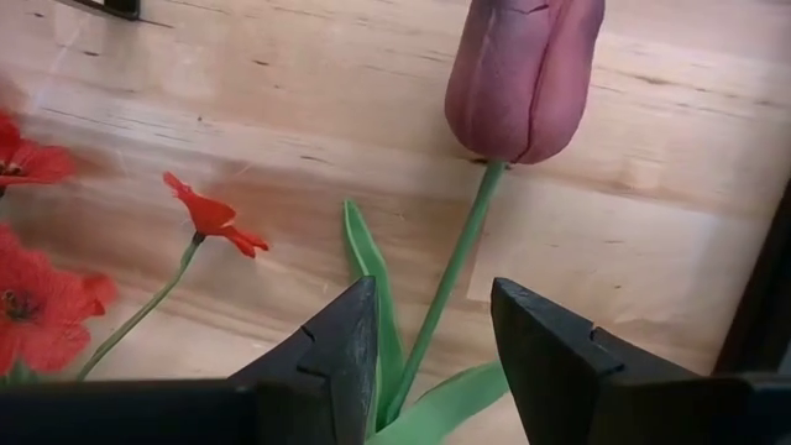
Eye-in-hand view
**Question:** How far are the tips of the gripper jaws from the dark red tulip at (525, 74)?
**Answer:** approximately 0.058 m

